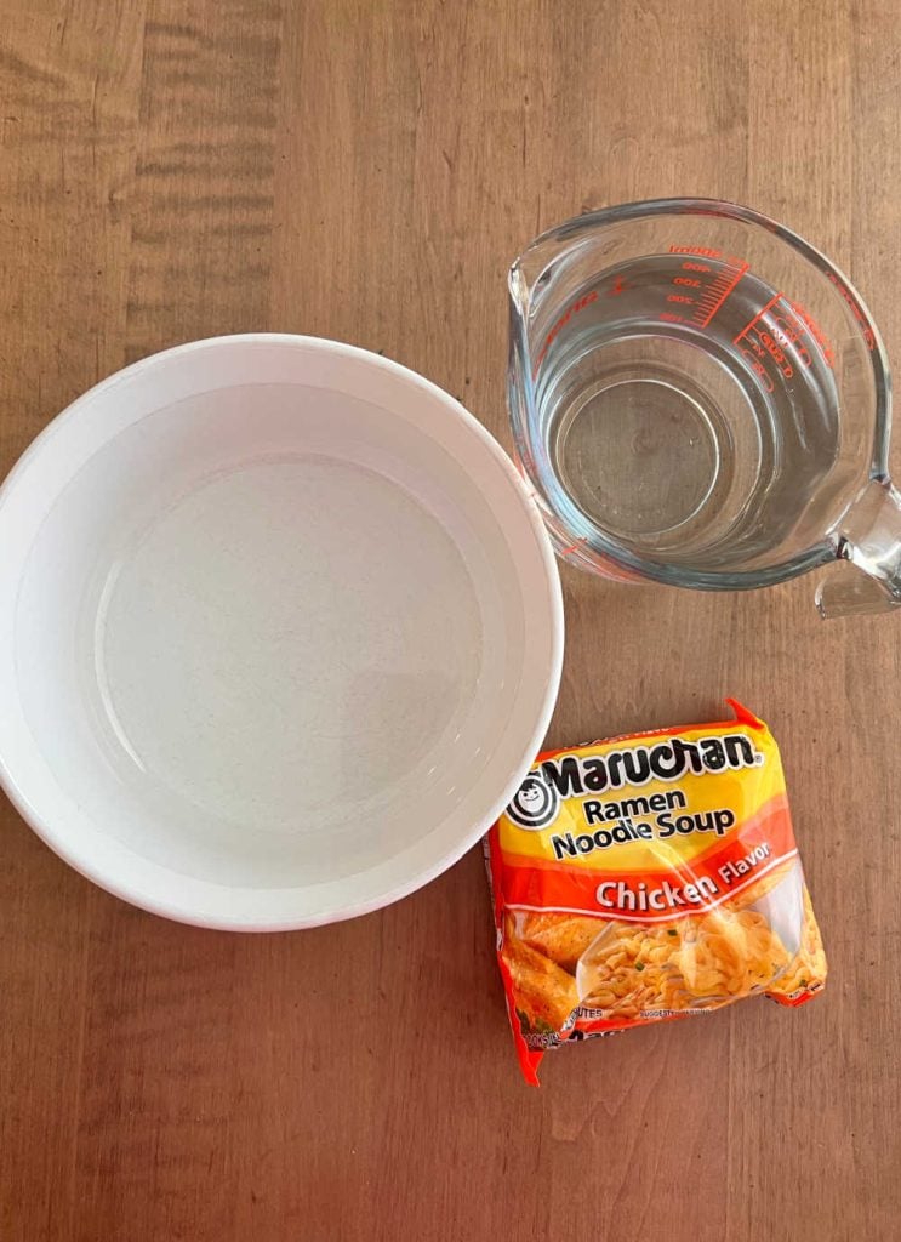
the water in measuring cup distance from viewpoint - 52.8 centimetres
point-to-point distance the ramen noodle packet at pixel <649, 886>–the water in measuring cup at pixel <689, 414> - 17.4 centimetres
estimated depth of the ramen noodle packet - 53.0 centimetres
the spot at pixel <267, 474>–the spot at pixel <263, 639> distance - 6.1 centimetres
